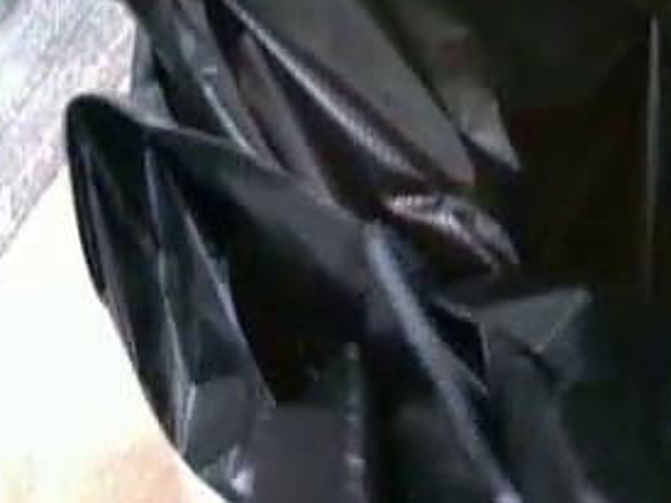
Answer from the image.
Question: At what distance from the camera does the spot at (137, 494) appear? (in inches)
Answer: 24.4 in

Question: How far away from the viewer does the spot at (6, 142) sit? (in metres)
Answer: 0.830 m

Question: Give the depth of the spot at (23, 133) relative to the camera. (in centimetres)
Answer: 82.5 cm

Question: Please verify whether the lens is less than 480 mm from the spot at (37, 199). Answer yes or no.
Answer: no

